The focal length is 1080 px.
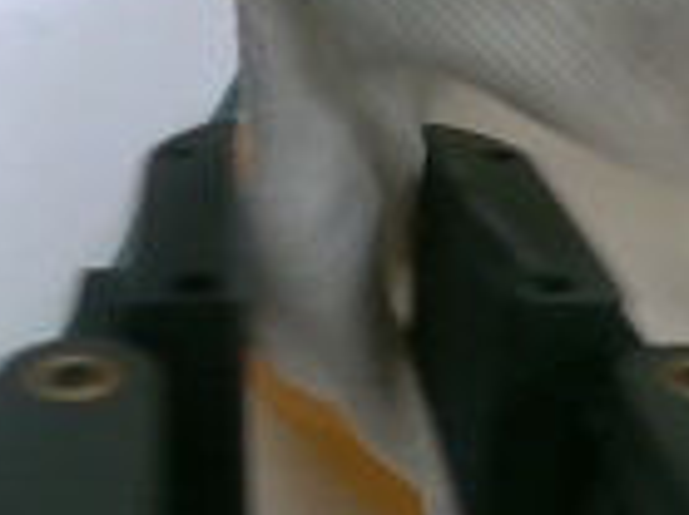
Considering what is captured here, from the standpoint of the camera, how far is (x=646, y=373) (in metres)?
0.075

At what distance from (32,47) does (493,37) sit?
0.308 metres

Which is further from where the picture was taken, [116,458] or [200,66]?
[200,66]

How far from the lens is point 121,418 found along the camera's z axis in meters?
0.071

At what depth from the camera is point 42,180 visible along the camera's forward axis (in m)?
0.332

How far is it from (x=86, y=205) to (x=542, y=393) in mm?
267

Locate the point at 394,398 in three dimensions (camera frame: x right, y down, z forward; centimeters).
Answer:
(0.5, 1.5, 11.2)

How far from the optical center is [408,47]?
3.99 inches

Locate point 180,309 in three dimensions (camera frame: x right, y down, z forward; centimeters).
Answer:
(-1.3, 0.4, 8.3)

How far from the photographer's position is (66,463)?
66 millimetres

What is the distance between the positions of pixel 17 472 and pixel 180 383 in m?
0.020

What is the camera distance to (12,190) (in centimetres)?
32.6

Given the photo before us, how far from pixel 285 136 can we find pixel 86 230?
230mm

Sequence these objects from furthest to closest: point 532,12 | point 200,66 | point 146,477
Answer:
point 200,66, point 532,12, point 146,477

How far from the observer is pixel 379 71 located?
10.4cm

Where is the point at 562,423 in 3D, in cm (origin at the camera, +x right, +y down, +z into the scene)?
(1.6, 1.2, 8.2)

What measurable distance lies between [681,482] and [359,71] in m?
0.053

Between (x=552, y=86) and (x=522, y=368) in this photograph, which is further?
(x=552, y=86)

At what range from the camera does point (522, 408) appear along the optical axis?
0.268 ft

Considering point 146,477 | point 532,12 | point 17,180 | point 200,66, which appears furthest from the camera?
point 200,66

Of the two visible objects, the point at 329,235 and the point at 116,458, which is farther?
the point at 329,235

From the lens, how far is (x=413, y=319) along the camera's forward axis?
0.351 ft

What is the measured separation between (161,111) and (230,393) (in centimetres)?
29.8
